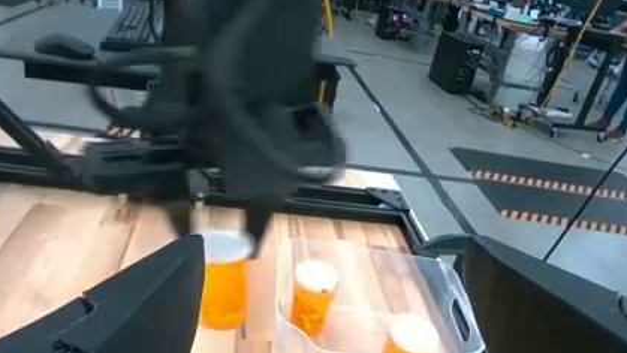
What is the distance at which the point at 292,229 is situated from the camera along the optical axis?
0.70m

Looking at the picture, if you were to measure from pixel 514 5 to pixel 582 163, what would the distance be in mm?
1820

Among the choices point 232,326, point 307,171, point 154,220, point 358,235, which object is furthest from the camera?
point 358,235

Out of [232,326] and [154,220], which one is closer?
[232,326]

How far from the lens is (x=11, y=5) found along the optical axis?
492.9cm

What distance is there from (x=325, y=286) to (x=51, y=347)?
0.44 meters

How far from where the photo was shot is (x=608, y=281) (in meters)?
2.36

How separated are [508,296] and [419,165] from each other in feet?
10.32

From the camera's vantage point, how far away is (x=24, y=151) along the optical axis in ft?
2.28

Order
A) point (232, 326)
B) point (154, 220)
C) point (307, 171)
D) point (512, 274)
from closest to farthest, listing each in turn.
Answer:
point (512, 274) → point (307, 171) → point (232, 326) → point (154, 220)

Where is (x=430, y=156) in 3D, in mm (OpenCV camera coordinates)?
(797, -139, 3359)

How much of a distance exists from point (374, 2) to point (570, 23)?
2.42 metres

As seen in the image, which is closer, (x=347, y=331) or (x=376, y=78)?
(x=347, y=331)

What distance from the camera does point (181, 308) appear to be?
89 millimetres

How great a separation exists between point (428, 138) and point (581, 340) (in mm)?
3693

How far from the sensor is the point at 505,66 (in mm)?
4656

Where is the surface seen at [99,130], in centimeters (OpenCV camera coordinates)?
(-113.7, -24.2, 252.1)

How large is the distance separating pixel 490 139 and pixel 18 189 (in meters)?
3.71

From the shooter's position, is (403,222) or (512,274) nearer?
(512,274)

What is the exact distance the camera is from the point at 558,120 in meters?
4.27

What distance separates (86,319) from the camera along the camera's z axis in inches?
2.56

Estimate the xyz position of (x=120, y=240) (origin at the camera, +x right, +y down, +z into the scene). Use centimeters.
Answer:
(-24.3, 8.0, 60.0)

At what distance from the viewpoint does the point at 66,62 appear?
0.98 metres
